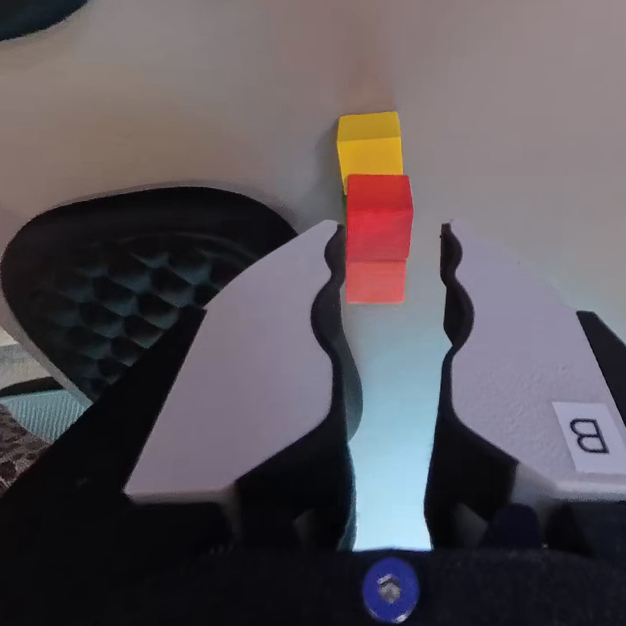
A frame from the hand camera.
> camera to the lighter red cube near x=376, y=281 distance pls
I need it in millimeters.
152
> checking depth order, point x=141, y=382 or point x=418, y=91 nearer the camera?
point x=141, y=382
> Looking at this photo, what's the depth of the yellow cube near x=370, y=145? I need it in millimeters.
146
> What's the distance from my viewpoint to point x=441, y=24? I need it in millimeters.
134
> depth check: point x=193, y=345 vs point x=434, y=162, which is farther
point x=434, y=162
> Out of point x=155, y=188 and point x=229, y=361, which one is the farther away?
point x=155, y=188
